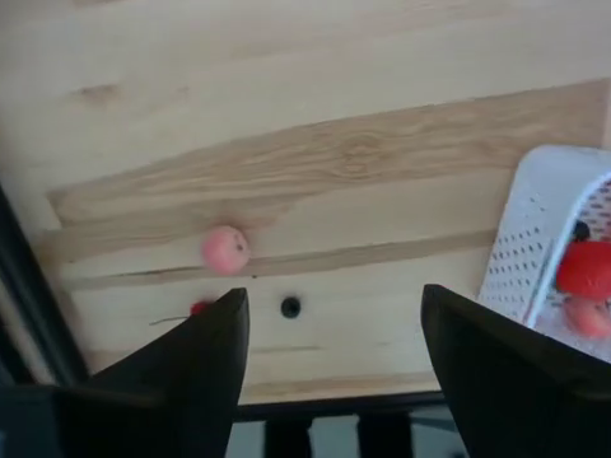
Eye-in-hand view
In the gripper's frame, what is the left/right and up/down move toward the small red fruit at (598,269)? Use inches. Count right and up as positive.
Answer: +6.8, -2.0
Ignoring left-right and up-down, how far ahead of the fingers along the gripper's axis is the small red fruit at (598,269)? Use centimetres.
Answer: 13.0
